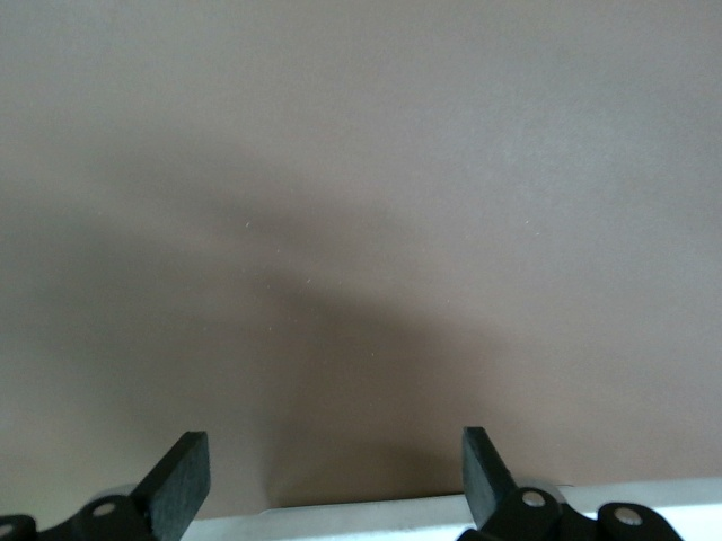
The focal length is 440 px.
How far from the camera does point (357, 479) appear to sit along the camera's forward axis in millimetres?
382

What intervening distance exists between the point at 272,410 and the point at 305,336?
76mm

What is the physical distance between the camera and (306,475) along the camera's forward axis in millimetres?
385

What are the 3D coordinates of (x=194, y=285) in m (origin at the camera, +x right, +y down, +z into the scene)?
(-0.136, 0.008, 0.349)

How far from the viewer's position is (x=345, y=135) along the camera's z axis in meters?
0.312

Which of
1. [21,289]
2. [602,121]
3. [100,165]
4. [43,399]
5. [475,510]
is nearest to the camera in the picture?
[475,510]

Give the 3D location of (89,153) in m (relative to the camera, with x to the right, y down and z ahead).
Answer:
(-0.209, -0.093, 0.329)

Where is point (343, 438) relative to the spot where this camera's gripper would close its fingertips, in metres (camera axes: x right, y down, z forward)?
(-0.008, 0.078, 0.209)

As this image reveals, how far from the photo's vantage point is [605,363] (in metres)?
0.337

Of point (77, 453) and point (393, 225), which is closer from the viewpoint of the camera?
point (393, 225)

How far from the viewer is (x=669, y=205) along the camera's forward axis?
30.6cm

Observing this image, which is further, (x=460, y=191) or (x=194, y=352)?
(x=194, y=352)

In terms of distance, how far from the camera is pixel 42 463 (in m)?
0.404

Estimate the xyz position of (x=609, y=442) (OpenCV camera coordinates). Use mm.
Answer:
(200, 136, 353)

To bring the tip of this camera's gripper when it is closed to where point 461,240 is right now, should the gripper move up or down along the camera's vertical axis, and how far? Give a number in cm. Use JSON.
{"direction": "up", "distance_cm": 8.8}

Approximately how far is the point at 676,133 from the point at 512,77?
118 mm

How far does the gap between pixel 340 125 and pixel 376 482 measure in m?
0.298

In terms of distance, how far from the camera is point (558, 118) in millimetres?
298

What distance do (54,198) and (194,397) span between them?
0.638 ft

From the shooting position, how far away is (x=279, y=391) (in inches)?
14.42

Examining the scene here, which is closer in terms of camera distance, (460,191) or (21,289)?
(460,191)

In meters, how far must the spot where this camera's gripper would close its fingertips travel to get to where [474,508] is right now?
0.055

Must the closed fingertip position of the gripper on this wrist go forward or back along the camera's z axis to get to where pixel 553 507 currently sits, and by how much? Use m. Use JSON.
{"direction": "back", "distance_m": 0.062}

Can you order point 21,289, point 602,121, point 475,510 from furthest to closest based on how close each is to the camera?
point 21,289 > point 602,121 > point 475,510

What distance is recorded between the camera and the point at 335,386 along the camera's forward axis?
36.1 centimetres

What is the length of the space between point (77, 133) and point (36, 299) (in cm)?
14.4

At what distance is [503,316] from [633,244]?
10.5 centimetres
